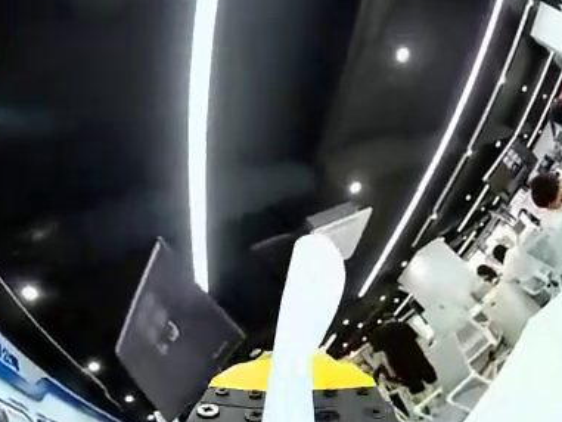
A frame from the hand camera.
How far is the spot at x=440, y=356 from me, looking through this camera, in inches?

78.7

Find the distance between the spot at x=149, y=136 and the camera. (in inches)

83.4

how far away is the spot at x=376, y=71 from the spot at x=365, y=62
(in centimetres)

19.9

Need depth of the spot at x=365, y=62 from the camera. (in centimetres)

255.5

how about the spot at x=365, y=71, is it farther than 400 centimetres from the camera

Nope

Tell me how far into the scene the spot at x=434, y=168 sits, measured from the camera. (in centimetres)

415.3

